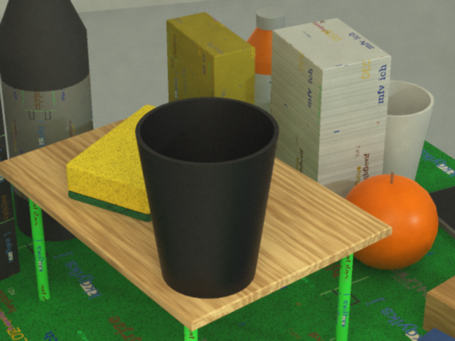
**Who's closer to the camera, the point at column 343, row 315 or the cup at column 207, row 197?**
It's the cup at column 207, row 197.

**Estimate the camera's range to the box at column 330, row 102.**
Close to 96.8 cm.

**Give me the range from the camera to the point at column 90, row 244.**
The point at column 90, row 244 sits about 81.0 cm away.

**Say which is more distant from the camera: the point at column 36, row 198 or the point at column 205, row 280.**
The point at column 36, row 198 is the more distant one.

